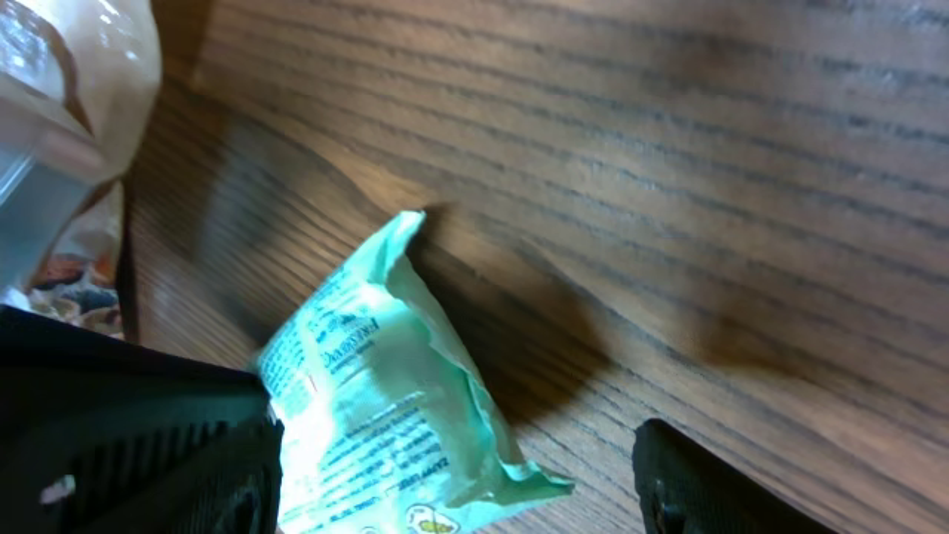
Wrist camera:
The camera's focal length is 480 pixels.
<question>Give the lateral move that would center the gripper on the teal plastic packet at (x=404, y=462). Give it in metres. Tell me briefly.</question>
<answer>That's 0.015 m to the left.</answer>
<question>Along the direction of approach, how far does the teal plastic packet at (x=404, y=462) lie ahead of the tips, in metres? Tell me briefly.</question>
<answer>The teal plastic packet at (x=404, y=462) is 0.011 m ahead.</answer>
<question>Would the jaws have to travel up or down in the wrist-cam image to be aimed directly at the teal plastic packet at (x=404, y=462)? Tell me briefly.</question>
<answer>Direction: down.</answer>
